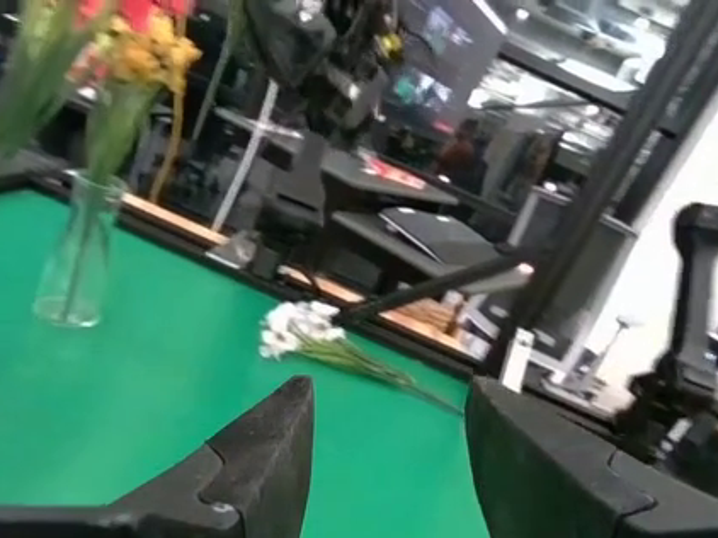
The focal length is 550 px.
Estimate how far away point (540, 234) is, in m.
2.274
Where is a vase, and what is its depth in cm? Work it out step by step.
Position in the image: (72, 290)
Edge pixels: (64, 326), (94, 182)
Apparent size = sqrt((94 - 64)**2 + (326 - 182)**2) = 147 px
Real size ~ 14.2 cm
Depth = focal length * real size / apparent size = 550 * 14.2 / 147 = 53.1 cm
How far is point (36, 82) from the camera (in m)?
0.354
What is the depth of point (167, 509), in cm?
6.1
